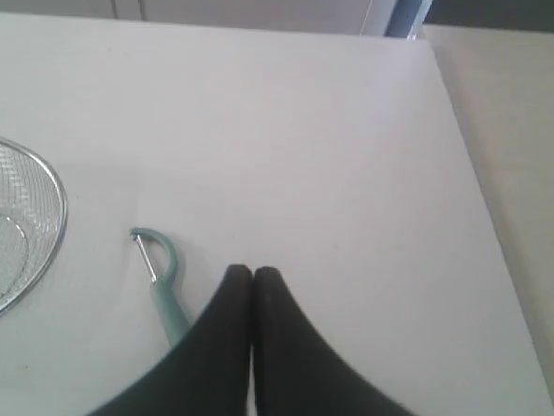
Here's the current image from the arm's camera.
[request] Would turning the camera left swing it toward or away from the basket located at x=50, y=209?
[reply] toward
[request] If a hook dragged the peeler located at x=160, y=272 horizontally until it lined up with the picture's centre, would it move left or right?
[reply] right
